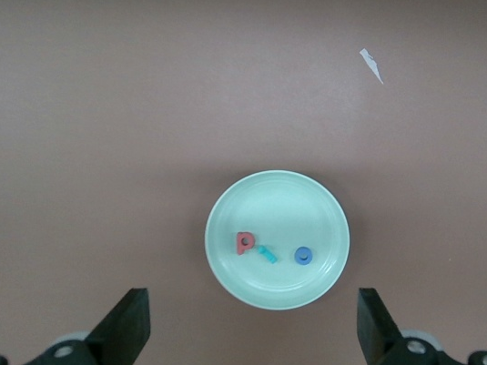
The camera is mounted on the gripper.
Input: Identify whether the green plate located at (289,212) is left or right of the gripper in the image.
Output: right
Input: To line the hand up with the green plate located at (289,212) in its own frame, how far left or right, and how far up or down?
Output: 2.7 cm to the right; 3.8 cm down
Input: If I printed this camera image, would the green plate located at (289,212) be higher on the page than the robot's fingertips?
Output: yes
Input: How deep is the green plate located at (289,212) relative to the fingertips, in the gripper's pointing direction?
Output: 33.1 cm
